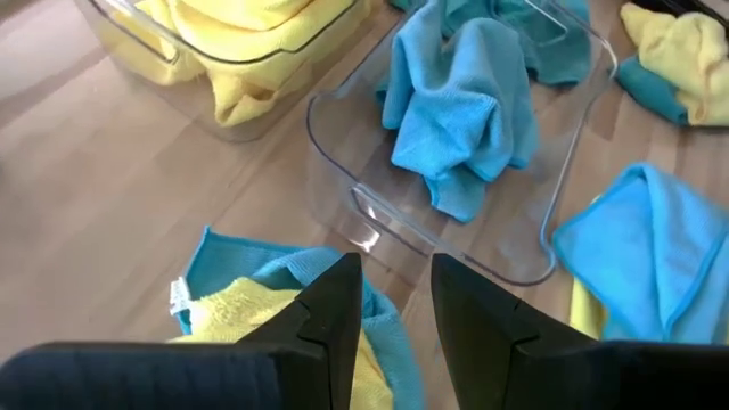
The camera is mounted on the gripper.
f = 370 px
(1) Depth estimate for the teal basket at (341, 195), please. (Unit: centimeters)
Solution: Looks like 30.4 cm.
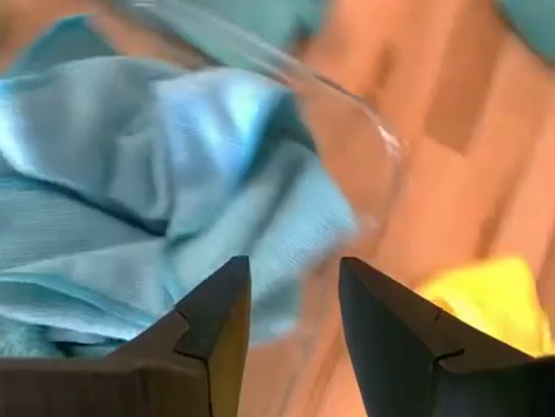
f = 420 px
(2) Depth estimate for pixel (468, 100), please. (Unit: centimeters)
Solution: Looks like 29.3 cm.
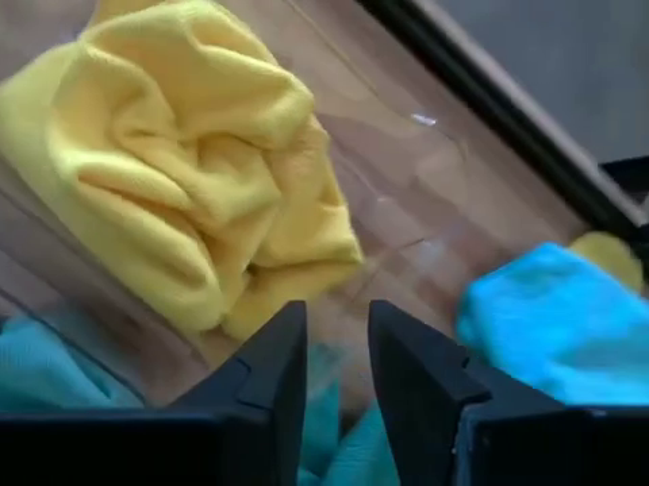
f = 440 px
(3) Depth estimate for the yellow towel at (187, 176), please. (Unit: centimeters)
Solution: Looks like 23.2 cm.
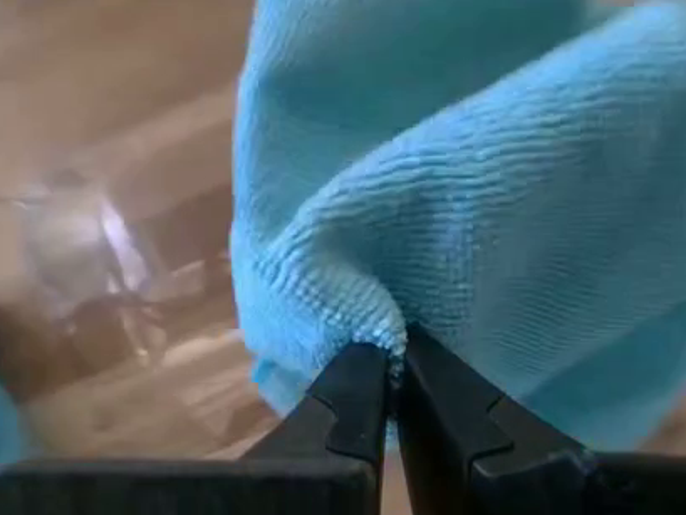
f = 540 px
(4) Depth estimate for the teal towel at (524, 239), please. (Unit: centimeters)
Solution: Looks like 10.4 cm.
